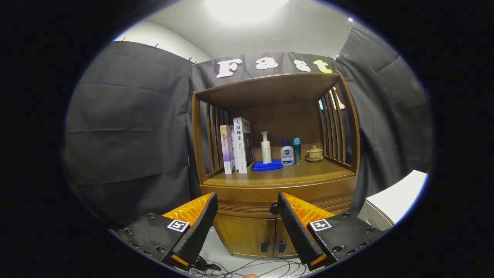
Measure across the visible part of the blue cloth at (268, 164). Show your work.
Physical size: about 12.7 cm
Edge pixels: (253, 166), (281, 163)
Size in the image = sqrt((281 - 253)^2 + (166 - 163)^2) = 28 px
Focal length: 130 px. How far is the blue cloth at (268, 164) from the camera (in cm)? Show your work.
Depth = focal length * physical size / size in the image = 130 * 12.7 / 28 = 59.0 cm
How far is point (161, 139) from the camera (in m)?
0.749
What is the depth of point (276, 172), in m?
0.489
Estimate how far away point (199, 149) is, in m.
0.429
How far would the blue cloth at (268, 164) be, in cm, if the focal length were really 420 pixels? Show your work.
Depth = focal length * physical size / size in the image = 420 * 12.7 / 28 = 190.5 cm
